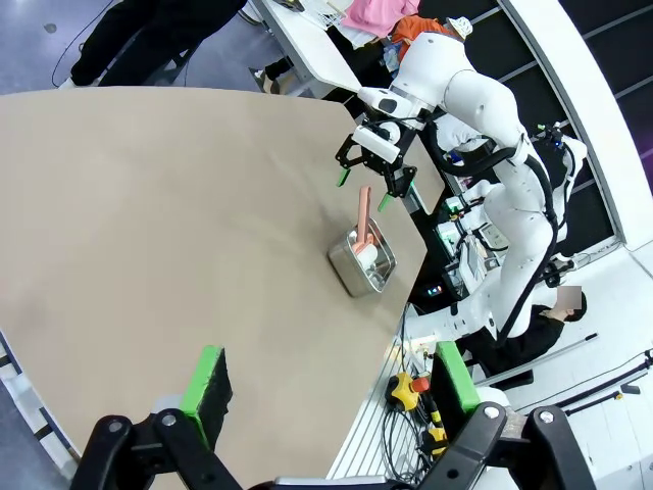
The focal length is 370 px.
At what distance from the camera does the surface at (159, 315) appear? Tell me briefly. Somewhere near 355mm.
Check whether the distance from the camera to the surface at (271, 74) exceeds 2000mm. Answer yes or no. Yes.
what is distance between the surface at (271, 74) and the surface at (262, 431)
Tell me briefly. About 3179mm apart.
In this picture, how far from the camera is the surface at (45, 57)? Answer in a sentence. The camera is 1171mm from the surface at (45, 57).
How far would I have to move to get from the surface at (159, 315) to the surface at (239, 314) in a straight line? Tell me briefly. Straight line: 114mm.
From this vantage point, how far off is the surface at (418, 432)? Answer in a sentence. It's roughly 968mm from the lens.
